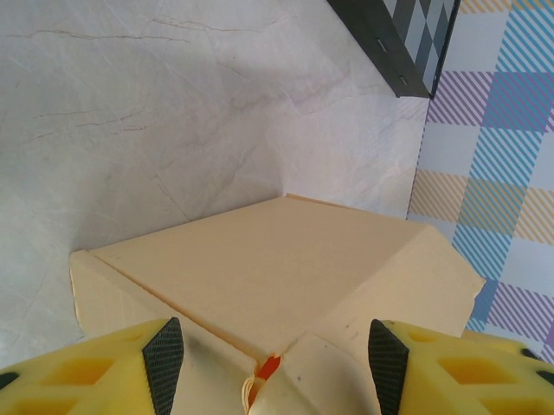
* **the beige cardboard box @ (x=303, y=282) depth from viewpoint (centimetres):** 12.4
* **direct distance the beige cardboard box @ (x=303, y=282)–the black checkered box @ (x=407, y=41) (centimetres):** 25.2
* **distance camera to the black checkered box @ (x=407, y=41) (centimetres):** 28.2
